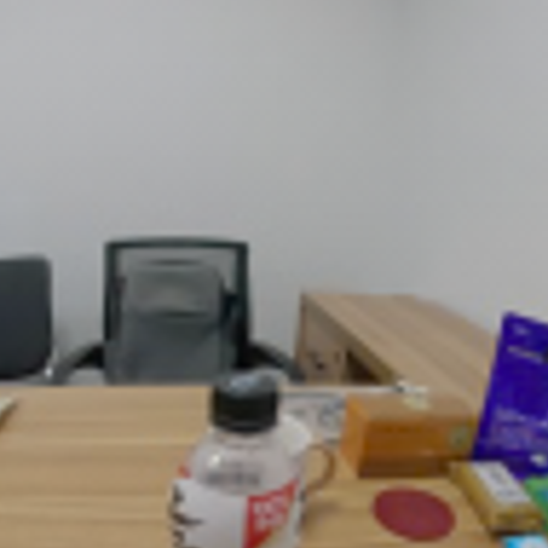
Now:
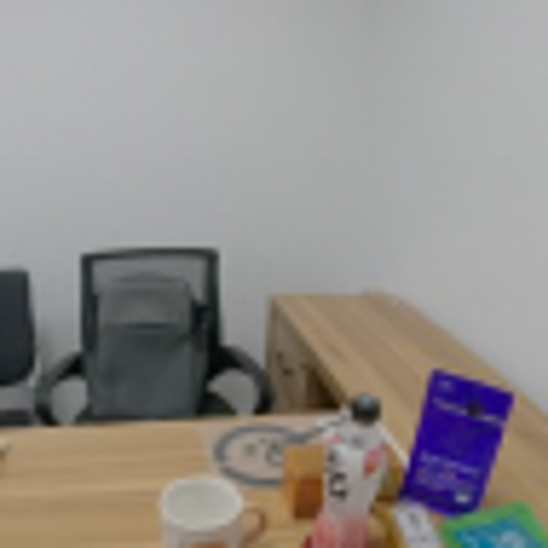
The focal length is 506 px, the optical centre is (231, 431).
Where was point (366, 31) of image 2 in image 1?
[395, 37]
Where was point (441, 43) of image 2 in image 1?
[471, 42]
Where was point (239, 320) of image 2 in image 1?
[268, 318]
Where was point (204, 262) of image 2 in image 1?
[234, 254]
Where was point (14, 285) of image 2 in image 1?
[33, 272]
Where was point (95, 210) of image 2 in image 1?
[120, 203]
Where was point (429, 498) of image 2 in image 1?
[505, 458]
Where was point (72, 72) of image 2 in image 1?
[103, 63]
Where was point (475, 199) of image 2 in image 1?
[512, 190]
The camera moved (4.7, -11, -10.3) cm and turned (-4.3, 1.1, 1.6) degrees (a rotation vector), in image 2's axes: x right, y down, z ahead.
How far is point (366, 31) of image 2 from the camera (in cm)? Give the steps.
Same point in image 1: (395, 37)
Lens distortion: too large to triangulate
Depth ≈ 138.2 cm
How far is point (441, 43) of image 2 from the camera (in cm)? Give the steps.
Same point in image 1: (471, 42)
Lens distortion: too large to triangulate
Depth ≈ 105.0 cm
